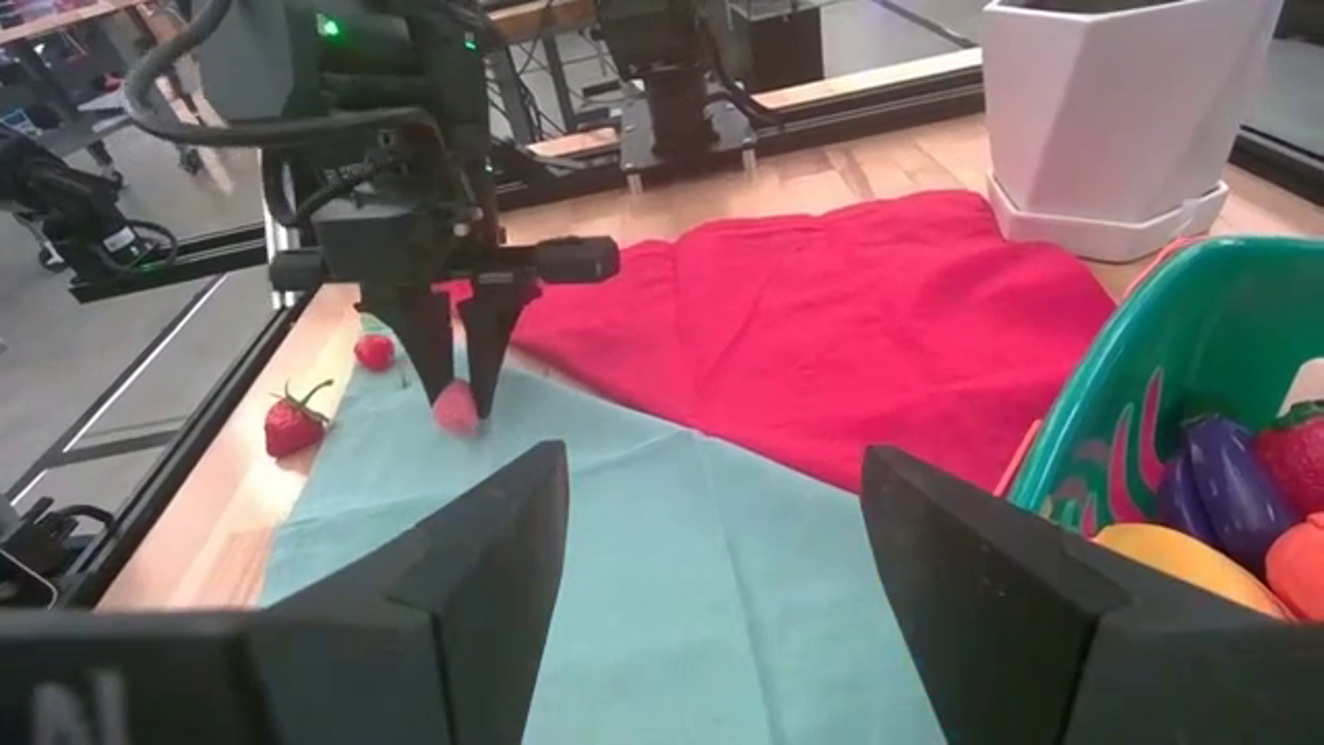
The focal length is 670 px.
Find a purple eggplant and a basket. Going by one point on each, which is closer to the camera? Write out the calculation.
Purple eggplant: at (1252, 516), depth ≈ 22.2 cm
Basket: at (1207, 342), depth ≈ 25.3 cm
Depths: 22.2 < 25.3
Closer to the camera: purple eggplant
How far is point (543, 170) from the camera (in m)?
0.633
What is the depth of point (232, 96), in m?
0.276
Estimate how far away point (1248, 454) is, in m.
0.237
